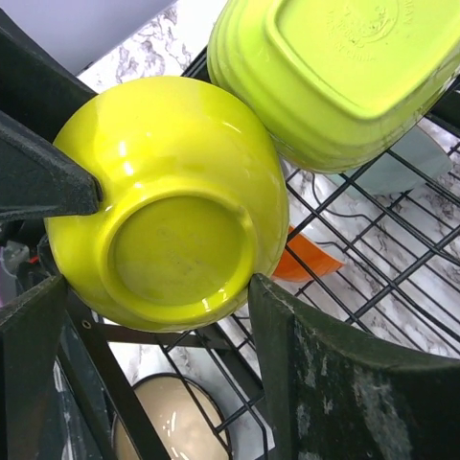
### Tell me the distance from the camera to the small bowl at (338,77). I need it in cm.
Maybe 12.5 cm.

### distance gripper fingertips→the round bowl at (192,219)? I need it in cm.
3.8 cm from the fingertips.

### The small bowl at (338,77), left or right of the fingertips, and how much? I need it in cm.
Maybe 6.1 cm to the right.

